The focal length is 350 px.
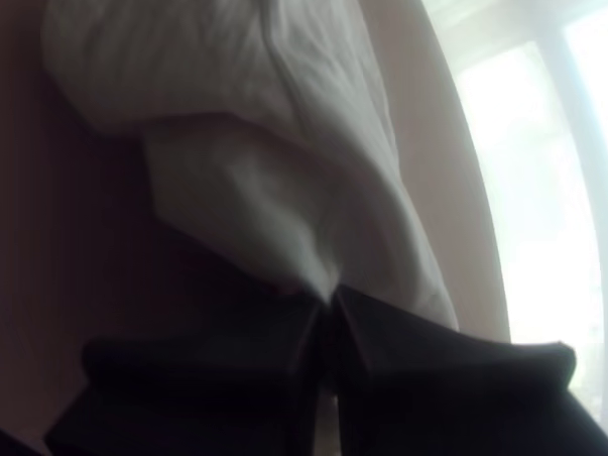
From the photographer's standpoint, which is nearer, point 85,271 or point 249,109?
point 249,109

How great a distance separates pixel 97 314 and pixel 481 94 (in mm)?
633

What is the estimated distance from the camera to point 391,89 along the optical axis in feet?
1.040

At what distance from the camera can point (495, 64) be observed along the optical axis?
50.0 centimetres

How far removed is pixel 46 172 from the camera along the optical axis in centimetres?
13.1

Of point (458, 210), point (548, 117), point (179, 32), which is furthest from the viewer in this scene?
point (548, 117)

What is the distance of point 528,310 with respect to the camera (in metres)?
0.499

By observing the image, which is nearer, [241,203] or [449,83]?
[241,203]

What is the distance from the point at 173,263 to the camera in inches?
6.17

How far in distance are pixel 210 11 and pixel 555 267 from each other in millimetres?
603

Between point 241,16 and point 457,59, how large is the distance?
595 mm

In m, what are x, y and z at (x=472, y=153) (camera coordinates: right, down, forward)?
(0.222, -0.096, 0.412)

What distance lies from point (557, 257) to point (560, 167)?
15.2 centimetres

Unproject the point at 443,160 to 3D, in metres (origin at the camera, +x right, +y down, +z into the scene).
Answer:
(0.153, -0.073, 0.355)

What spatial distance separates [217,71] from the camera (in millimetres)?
104

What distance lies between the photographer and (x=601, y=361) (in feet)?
1.322

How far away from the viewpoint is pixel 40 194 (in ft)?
0.421
